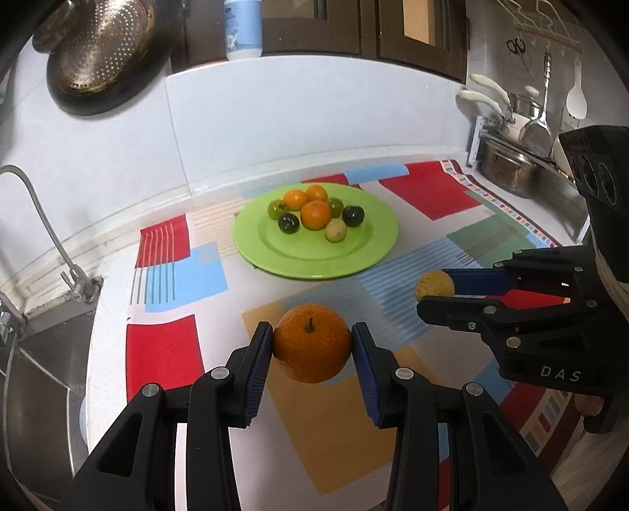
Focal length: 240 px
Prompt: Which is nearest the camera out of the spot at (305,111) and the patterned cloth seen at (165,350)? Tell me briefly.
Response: Going with the patterned cloth seen at (165,350).

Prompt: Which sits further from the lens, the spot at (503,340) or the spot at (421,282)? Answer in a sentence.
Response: I'd go with the spot at (421,282).

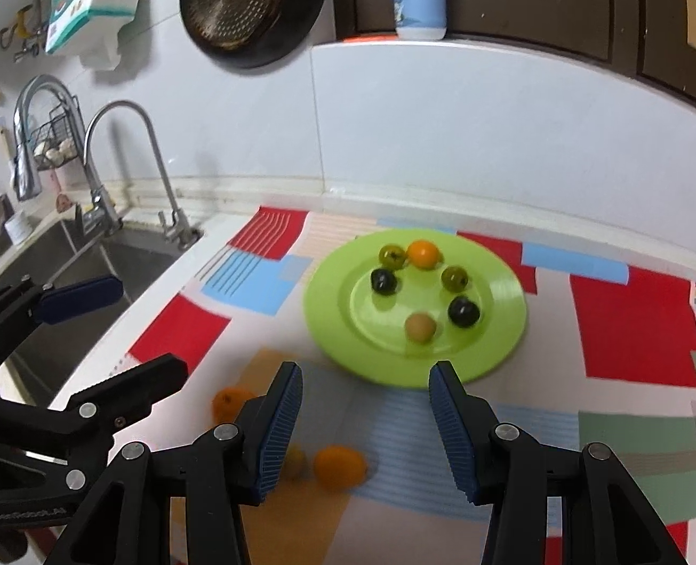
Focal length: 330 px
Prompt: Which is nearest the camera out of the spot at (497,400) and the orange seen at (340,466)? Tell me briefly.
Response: Going with the orange seen at (340,466).

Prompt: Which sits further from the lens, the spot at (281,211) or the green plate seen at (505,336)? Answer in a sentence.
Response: I'd go with the spot at (281,211).

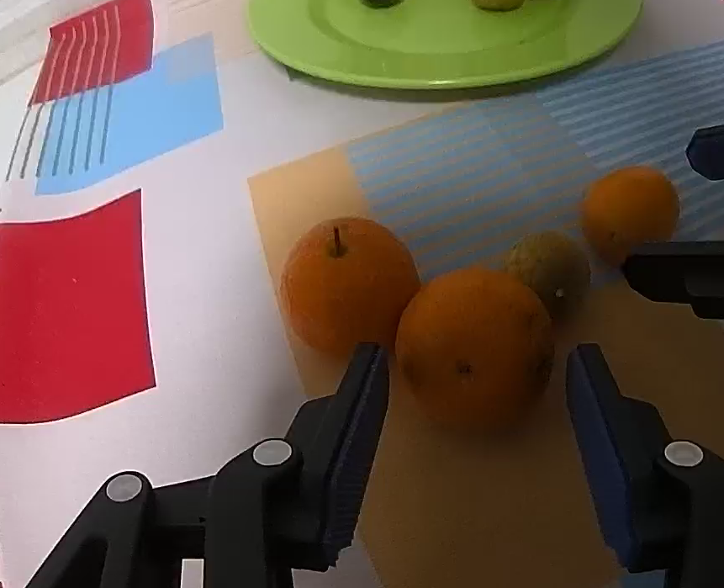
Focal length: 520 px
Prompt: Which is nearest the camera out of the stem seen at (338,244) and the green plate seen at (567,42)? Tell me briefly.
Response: Going with the stem.

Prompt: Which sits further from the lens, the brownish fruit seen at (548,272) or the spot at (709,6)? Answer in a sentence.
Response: I'd go with the spot at (709,6).

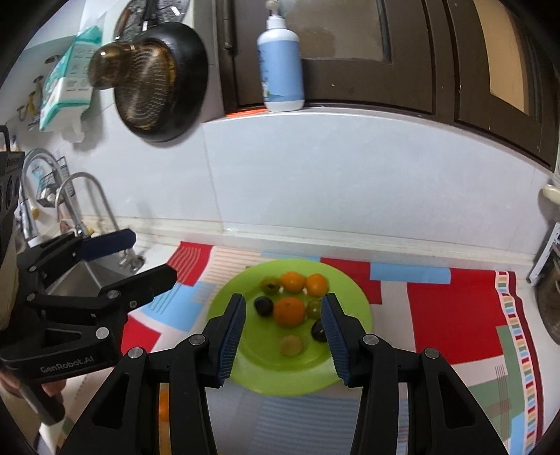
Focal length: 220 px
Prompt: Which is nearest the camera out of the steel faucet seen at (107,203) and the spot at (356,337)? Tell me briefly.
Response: Going with the spot at (356,337).

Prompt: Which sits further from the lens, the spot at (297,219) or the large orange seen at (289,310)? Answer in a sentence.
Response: I'd go with the spot at (297,219).

